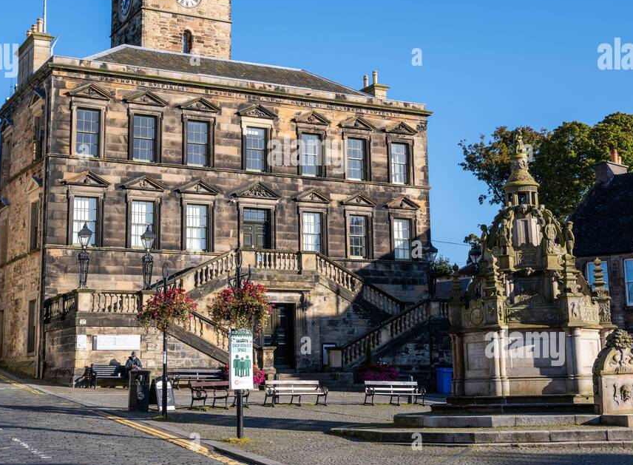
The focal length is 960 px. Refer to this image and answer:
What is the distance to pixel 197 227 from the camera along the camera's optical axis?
1584 inches

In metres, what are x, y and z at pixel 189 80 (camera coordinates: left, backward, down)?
(5.41, -40.76, -6.46)

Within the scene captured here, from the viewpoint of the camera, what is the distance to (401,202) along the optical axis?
146 ft

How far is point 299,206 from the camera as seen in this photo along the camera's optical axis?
42.5 m

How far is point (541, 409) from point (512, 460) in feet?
14.1

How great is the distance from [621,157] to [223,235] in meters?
25.6

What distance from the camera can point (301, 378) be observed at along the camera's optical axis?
34.1 m

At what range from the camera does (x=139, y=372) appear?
2348 centimetres

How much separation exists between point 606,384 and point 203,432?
25.1 ft

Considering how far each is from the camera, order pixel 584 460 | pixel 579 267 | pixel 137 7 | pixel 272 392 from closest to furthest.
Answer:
pixel 584 460
pixel 272 392
pixel 579 267
pixel 137 7

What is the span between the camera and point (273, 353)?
3824 centimetres

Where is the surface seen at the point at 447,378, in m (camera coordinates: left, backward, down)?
(-4.80, -35.58, 5.32)

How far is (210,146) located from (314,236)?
20.2 feet

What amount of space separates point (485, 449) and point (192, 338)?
59.8 ft

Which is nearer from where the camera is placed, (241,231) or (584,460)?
(584,460)

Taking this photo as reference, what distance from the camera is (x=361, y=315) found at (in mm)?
39340

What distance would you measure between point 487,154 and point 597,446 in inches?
1640

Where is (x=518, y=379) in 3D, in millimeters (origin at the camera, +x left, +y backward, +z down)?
(-3982, -19178, 2893)

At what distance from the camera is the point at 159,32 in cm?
5039

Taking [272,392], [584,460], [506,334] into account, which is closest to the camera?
[584,460]

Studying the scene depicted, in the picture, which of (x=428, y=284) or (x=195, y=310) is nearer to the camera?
(x=195, y=310)

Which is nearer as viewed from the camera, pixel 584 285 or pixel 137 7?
pixel 584 285

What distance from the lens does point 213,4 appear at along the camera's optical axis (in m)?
52.1
